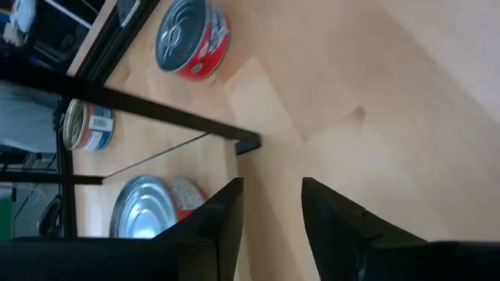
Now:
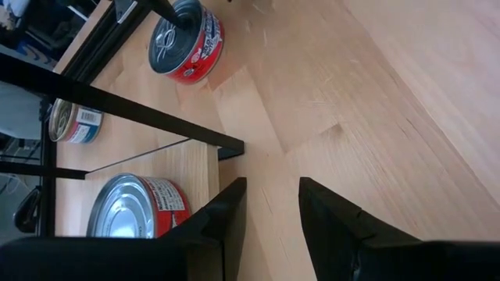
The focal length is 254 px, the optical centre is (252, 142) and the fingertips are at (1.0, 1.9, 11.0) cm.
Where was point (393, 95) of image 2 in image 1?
[422, 72]
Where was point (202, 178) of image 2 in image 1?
[221, 174]
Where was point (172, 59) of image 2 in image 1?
[179, 56]
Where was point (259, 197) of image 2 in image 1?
[280, 189]
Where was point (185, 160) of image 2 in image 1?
[201, 157]
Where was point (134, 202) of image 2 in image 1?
[154, 203]
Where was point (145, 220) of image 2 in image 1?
[167, 220]
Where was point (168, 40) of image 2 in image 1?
[173, 38]
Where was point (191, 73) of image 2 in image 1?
[200, 69]
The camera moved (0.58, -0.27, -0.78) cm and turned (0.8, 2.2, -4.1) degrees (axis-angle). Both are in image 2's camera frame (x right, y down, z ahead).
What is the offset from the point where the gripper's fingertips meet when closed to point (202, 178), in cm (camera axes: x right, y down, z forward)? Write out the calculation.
Same point in image 1: (221, 174)
Lens distortion: small
Without the rotation = (221, 174) rotated by (-0.8, -2.2, 4.1) degrees = (209, 175)
Parallax in x = 209 - 202 = 7 px, too small to triangulate
Estimated depth ≈ 17.8 cm
Right of the camera = (x - centre x) · depth / focal length = (202 - 252) · 17.8 / 254 = -3.5 cm
Down from the camera = (y - centre y) · depth / focal length = (178 - 142) · 17.8 / 254 = 2.5 cm
From the fingertips = (right, down, depth) - fingertips = (-3.5, 2.5, 17.8) - (1.0, 1.9, 11.0) = (-4.5, 0.6, 6.8) cm
Between the fingers? no
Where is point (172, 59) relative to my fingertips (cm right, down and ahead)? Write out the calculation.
Same point in image 1: (179, 56)
Lens distortion: small
Without the rotation = (179, 56) rotated by (-0.8, -2.2, 4.1) degrees = (175, 54)
Parallax in y = 54 - 59 = -5 px, too small to triangulate
Estimated depth ≈ 25.3 cm
Right of the camera = (x - centre x) · depth / focal length = (172 - 252) · 25.3 / 254 = -8.0 cm
Down from the camera = (y - centre y) · depth / focal length = (59 - 142) · 25.3 / 254 = -8.3 cm
From the fingertips = (right, down, depth) - fingertips = (-8.0, -8.3, 25.3) - (1.0, 1.9, 11.0) = (-9.0, -10.2, 14.3) cm
Between the fingers? no
